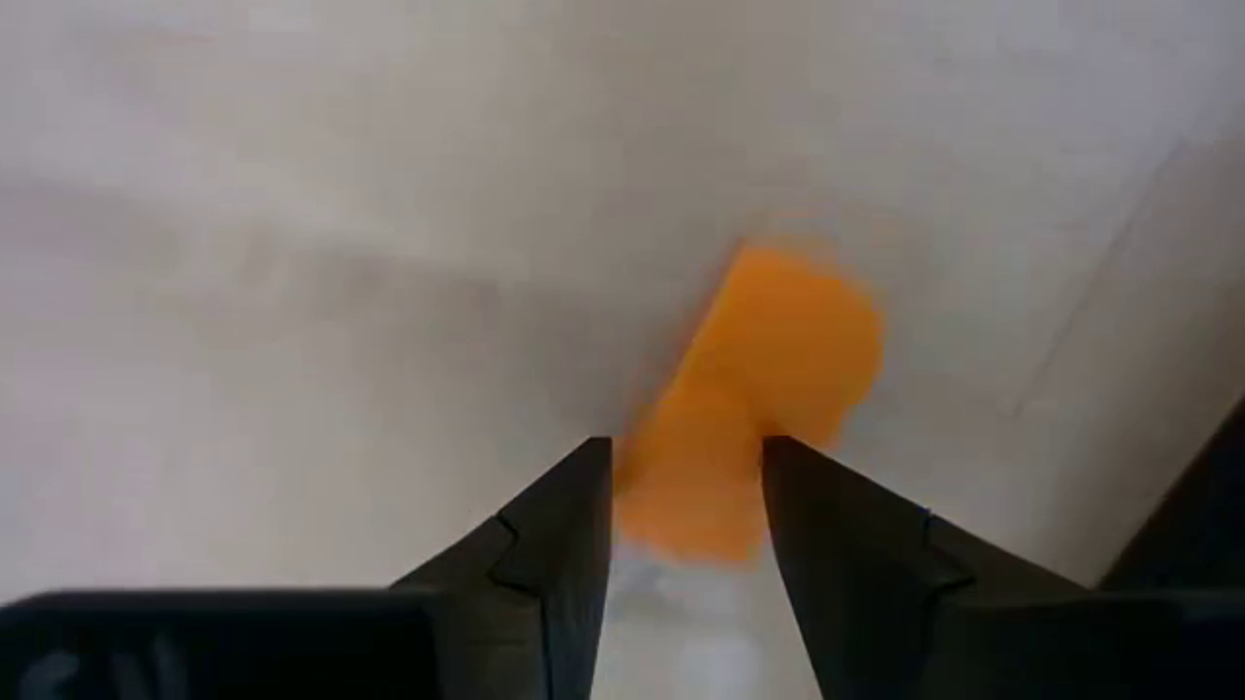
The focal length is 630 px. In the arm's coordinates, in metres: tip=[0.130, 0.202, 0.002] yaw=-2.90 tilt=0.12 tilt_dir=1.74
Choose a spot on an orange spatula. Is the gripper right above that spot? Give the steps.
Orange spatula: at (781, 362)
Spot straight below the gripper: (683, 440)
Gap right in the picture ≈ 0.016 m
Gap up in the picture ≈ 0.015 m
Picture right, in the arm's axes = (cos(yaw), sin(yaw)) = (cos(-2.90), sin(-2.90)) = (-0.971, -0.239)
Picture up, in the arm's axes = (-sin(yaw), cos(yaw)) = (0.239, -0.971)
Move = gap right * picture right + gap up * picture up = 0.016 * (-0.971, -0.239) + 0.015 * (0.239, -0.971) = (-0.012, -0.018) m
Target = tip + move = (0.130, 0.202) + (-0.012, -0.018) = (0.118, 0.184) m
Distance to move = sqrt((-0.012)^2 + (-0.018)^2) = 0.022 m
Lined up (within 0.02 m)? 0.022 >= 0.02, so no
